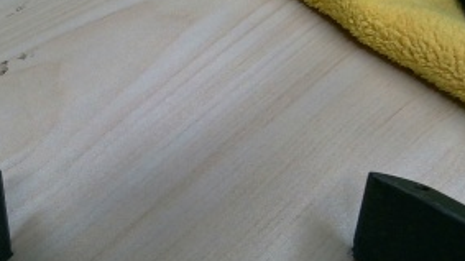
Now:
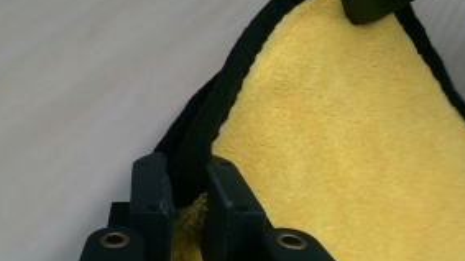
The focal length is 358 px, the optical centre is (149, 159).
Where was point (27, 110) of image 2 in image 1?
out of view
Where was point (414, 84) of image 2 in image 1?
out of view
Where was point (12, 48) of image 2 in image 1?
out of view
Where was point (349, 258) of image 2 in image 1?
out of view
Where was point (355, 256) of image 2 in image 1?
out of view
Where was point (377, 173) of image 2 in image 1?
out of view
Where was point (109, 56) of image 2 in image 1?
out of view
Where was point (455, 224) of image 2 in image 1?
out of view
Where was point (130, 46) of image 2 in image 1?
out of view
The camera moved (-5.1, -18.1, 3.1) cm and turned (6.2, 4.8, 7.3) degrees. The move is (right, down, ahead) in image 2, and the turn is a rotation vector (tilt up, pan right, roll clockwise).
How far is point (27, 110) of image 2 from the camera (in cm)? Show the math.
Match in image 1: out of view, so can't triangulate
Estimated depth ~ 22.2 cm
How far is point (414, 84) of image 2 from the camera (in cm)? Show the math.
Match in image 1: out of view, so can't triangulate
Estimated depth ~ 18.8 cm
